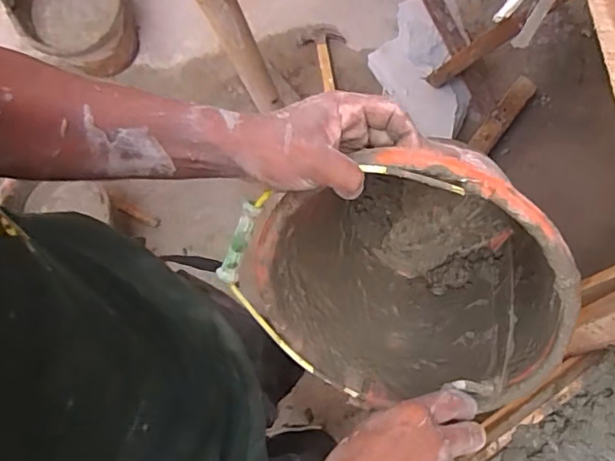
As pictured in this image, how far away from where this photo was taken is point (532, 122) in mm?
1528

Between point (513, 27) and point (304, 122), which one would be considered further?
point (513, 27)

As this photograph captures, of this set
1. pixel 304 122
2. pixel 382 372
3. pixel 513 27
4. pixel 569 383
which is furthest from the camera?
pixel 513 27

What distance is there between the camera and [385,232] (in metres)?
0.66

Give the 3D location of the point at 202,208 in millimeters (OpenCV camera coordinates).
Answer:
(-281, -54, 1635)

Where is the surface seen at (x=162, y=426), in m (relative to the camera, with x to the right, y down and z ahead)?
(-0.095, 0.134, 0.386)

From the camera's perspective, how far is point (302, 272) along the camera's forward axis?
0.57 meters

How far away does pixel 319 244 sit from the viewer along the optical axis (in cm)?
60.4

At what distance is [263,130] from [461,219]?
308mm

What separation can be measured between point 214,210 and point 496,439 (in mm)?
1103

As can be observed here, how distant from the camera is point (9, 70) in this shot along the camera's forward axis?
1.431ft

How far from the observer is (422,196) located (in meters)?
0.64

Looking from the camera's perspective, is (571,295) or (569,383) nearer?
(571,295)

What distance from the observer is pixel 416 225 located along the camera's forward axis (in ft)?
2.16

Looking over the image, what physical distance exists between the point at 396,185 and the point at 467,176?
0.727 feet

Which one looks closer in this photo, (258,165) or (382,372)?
(258,165)

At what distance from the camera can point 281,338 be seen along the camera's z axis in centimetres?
53.5

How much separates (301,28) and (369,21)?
20.7cm

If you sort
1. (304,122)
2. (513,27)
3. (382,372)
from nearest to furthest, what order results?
(304,122), (382,372), (513,27)

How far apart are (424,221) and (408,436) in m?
0.34

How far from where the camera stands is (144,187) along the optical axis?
1.71 meters

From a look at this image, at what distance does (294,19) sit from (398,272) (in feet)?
4.11

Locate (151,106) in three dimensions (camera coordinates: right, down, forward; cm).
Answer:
(-10.9, -8.8, 43.9)
